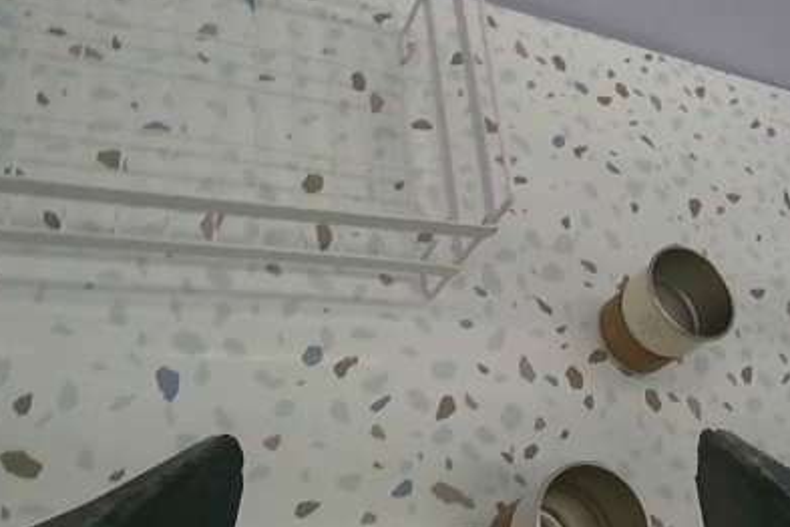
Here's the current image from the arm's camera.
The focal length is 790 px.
**Question:** the brown cup located at (690, 300) or the dish rack located at (105, 75) nearer to camera
**Answer:** The dish rack.

**Question:** Give me the width of the brown cup located at (690, 300), please. Measure in metres.
**Answer:** 0.068 metres.

**Question:** What is the true length of the brown cup located at (690, 300), not its size in pixels (metres)?
**Answer:** 0.101 metres.

